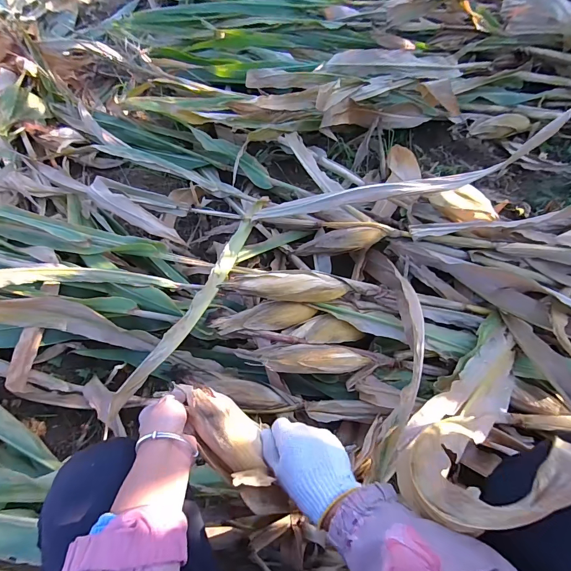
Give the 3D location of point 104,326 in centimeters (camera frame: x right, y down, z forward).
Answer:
(-40.7, 9.3, 79.6)

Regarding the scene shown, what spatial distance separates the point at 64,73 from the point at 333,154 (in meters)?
1.059

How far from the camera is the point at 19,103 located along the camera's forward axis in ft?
3.904

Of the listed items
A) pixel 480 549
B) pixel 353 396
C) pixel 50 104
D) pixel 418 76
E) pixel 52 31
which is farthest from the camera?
pixel 52 31

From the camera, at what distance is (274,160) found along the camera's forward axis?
1.159 meters

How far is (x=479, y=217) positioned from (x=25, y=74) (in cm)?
152.8

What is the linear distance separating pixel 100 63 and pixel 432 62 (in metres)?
1.320

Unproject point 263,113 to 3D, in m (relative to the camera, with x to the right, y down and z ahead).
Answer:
(-0.065, -0.499, 1.026)

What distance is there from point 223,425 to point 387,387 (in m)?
0.398

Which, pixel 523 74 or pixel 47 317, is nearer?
pixel 47 317

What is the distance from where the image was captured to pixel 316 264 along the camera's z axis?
36.73 inches

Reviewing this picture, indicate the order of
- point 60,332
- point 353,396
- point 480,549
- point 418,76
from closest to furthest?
point 480,549, point 353,396, point 60,332, point 418,76

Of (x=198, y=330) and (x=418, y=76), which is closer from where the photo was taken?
(x=198, y=330)

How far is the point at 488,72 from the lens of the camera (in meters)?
1.205

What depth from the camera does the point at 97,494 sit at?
1.132ft

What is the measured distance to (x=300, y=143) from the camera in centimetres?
104.5

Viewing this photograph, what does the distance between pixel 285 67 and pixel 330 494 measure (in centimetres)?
128.9

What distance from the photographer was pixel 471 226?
829 mm

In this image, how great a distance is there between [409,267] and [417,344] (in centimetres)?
23.6

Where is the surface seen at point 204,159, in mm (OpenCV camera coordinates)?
(-255, -395, 1110)

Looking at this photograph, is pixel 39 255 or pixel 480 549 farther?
pixel 39 255

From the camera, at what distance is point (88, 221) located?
97.1cm

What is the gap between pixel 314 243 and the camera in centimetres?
90.9
